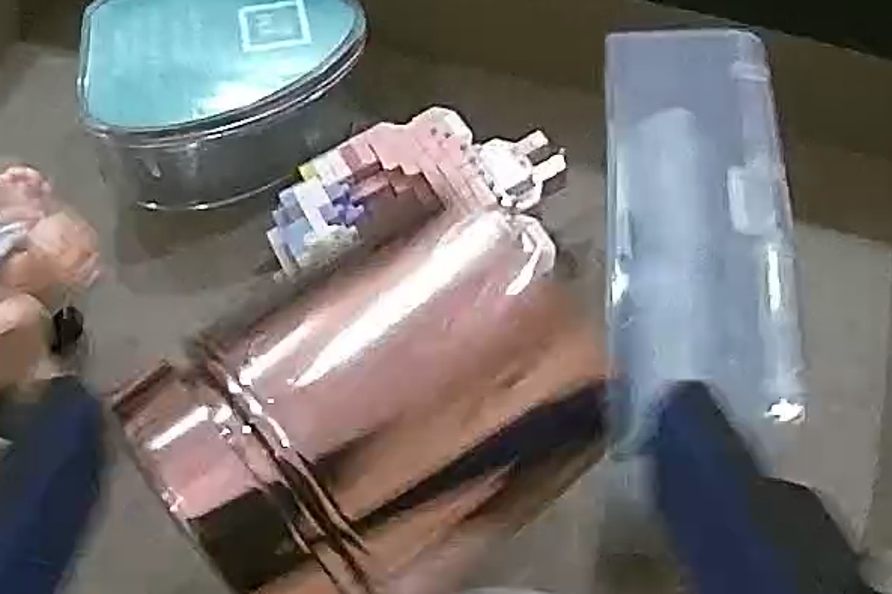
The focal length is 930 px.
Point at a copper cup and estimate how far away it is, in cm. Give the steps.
Pixel: (351, 441)
Opposite edges: (198, 544), (577, 304)
Size in the image = √((577 - 198)² + (544 - 304)²) = 449 px
Actual size ≈ 4.5 cm
Depth = focal length · actual size / size in the image = 930 · 4.5 / 449 = 9.3 cm
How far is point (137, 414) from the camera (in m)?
0.092
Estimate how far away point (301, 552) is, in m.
0.084
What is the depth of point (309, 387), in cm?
8.8
